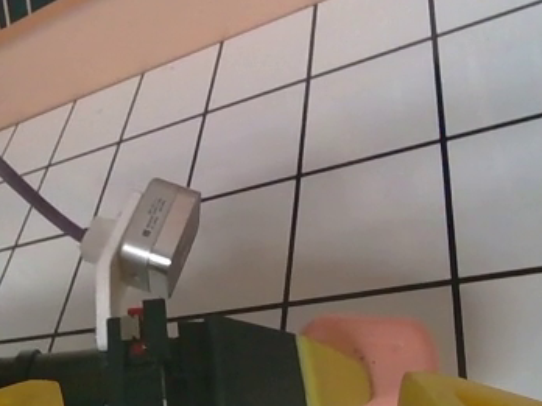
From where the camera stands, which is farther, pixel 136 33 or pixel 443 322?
pixel 136 33

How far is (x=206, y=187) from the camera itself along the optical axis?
479 millimetres

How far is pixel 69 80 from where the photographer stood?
2.174ft

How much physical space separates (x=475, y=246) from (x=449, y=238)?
16 millimetres

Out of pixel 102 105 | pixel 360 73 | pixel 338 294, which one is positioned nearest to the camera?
pixel 338 294

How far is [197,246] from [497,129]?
0.699ft

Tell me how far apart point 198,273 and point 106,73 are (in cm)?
31.7

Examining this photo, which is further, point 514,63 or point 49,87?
point 49,87

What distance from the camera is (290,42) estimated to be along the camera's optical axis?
21.10 inches

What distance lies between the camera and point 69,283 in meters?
0.492

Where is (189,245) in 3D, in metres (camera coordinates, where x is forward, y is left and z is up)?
(0.272, 0.037, -0.019)

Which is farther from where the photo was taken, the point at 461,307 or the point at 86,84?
the point at 86,84

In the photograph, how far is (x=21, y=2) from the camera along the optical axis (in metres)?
0.583

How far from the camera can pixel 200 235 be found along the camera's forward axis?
44.8 cm

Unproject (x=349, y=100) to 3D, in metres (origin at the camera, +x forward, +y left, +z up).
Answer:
(0.455, -0.057, 0.075)

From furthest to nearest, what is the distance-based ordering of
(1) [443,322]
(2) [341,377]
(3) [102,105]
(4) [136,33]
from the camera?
(3) [102,105]
(4) [136,33]
(1) [443,322]
(2) [341,377]

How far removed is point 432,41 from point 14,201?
0.437 meters

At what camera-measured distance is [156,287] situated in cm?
26.1

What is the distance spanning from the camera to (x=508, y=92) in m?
0.389

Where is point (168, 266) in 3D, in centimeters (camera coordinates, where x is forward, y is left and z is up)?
(25.3, 4.2, -2.6)

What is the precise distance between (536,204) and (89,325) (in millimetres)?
311

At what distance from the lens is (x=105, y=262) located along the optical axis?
9.80 inches

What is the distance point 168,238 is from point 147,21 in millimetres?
392
